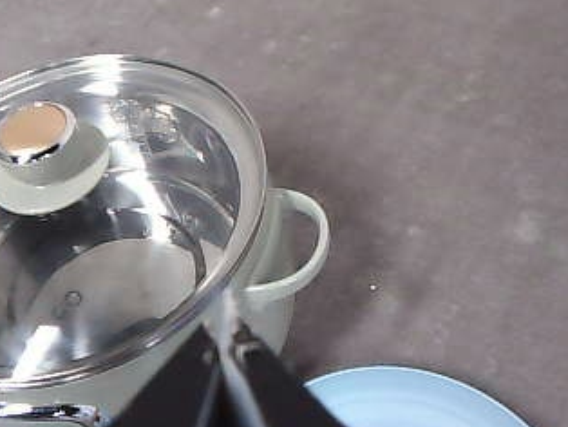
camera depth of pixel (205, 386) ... 11 centimeters
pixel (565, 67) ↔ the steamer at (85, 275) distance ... 41 centimeters
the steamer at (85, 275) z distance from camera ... 57 centimeters
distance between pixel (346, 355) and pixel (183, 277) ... 12 centimeters
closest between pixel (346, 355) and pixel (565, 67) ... pixel (346, 355)
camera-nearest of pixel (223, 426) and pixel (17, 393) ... pixel (223, 426)
